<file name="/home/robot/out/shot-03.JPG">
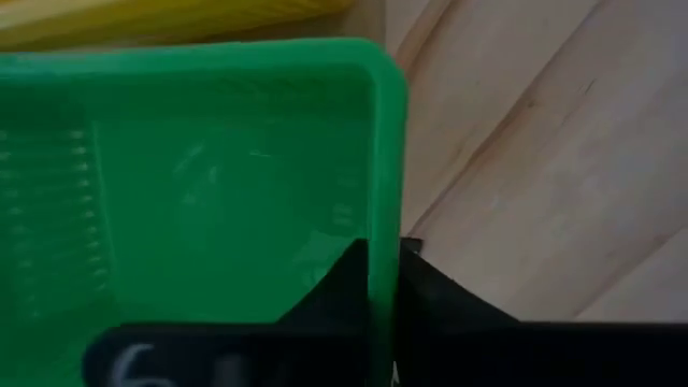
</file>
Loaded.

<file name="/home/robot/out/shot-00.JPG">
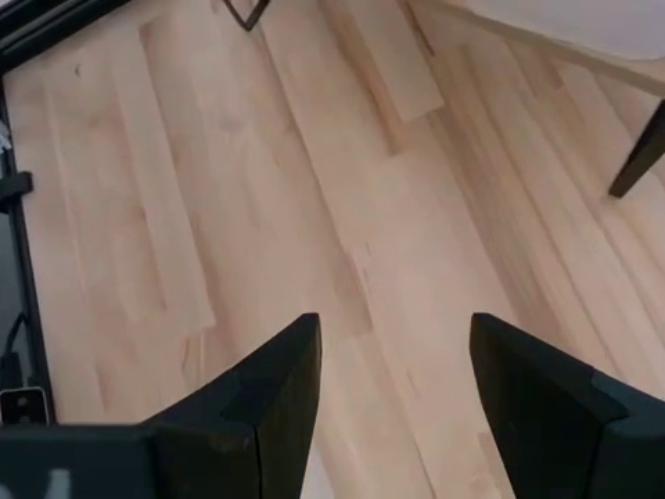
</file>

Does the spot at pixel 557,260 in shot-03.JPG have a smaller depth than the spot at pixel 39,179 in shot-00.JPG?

yep

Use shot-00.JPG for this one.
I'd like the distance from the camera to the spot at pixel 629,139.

approx. 34.7 centimetres

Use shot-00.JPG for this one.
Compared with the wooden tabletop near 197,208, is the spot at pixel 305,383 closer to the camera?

yep

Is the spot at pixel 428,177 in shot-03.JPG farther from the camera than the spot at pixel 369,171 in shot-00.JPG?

nope

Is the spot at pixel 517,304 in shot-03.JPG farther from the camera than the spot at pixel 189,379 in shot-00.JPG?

nope

